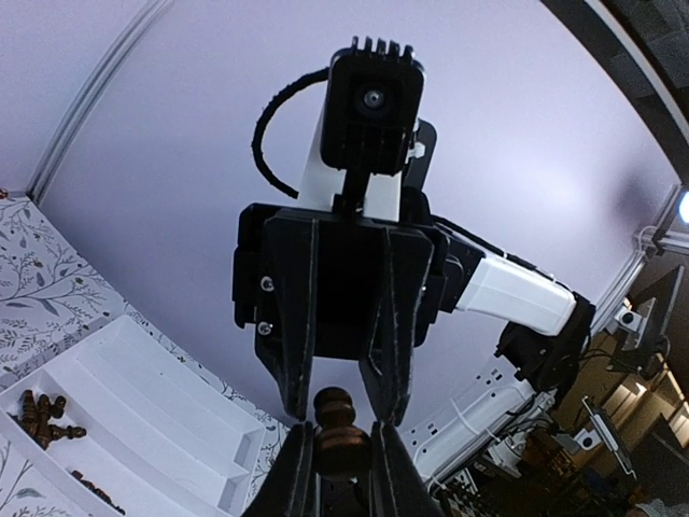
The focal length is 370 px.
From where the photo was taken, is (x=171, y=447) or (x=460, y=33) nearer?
(x=171, y=447)

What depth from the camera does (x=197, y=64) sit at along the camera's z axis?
541mm

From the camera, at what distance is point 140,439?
13.57 inches

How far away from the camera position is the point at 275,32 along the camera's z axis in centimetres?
53.7

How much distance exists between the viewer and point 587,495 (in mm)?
2195

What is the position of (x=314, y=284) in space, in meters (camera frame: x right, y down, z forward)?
(-0.009, 0.011, 0.125)

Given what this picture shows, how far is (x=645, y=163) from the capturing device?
0.582 metres

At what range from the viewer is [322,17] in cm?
53.4

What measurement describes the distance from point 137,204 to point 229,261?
200 mm

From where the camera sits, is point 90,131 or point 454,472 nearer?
point 90,131

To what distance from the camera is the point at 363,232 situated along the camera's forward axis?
15.6 centimetres

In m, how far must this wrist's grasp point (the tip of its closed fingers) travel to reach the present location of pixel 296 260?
0.065

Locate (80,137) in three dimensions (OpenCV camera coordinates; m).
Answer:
(-0.496, -0.220, 0.553)

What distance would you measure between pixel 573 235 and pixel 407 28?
48.5 centimetres

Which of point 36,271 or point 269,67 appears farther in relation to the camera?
point 269,67

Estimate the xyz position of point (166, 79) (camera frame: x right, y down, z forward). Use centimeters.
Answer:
(-30.6, -30.4, 54.3)

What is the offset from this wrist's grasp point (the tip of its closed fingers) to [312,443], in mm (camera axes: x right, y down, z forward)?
(-7, -5, -12)

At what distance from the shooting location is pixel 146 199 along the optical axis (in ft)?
1.884

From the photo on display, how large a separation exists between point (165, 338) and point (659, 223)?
1.020 meters

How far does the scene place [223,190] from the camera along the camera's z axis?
57.7 cm

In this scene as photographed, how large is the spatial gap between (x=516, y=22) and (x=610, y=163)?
13.06 inches

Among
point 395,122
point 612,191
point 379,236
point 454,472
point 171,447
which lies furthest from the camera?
point 454,472

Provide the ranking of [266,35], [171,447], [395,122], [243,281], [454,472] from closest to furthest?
1. [395,122]
2. [243,281]
3. [171,447]
4. [266,35]
5. [454,472]

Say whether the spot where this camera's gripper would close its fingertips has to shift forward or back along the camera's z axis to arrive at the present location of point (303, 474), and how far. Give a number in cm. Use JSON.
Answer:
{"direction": "back", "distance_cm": 2.6}

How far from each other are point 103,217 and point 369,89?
63.3 cm

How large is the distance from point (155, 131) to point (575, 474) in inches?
154.61

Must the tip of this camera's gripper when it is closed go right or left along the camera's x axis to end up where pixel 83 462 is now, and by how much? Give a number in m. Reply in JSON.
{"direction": "left", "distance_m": 0.257}
